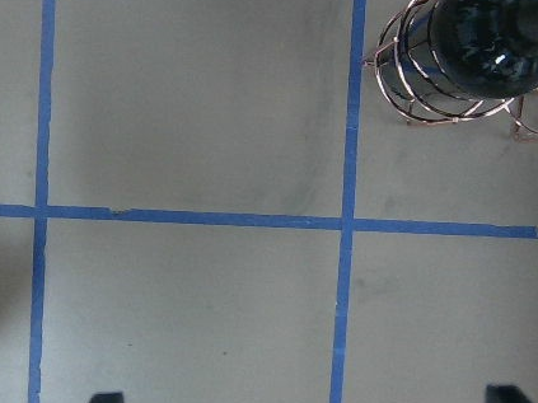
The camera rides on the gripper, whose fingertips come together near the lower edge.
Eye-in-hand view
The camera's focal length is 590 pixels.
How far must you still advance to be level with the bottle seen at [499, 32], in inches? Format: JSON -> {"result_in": 5.0}
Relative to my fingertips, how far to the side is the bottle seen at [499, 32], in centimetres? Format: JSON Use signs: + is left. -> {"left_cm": -10.1}
